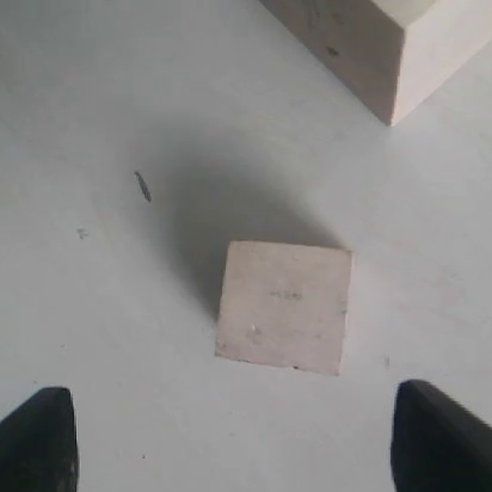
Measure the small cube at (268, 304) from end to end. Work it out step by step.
Physical size ≈ 3.9 cm
Endpoints: (221, 299), (347, 313)
Size in pixels = √((347 − 221)² + (313 − 299)²) = 127 px
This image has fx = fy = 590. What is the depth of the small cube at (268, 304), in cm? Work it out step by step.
Distance from the camera = focal length × physical size / size in pixels = 590 × 3.9 / 127 = 18.1 cm
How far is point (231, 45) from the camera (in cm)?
23.6
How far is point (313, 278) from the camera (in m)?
0.18
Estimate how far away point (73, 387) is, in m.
0.24
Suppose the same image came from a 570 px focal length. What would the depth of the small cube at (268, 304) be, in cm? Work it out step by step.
Distance from the camera = focal length × physical size / size in pixels = 570 × 3.9 / 127 = 17.5 cm
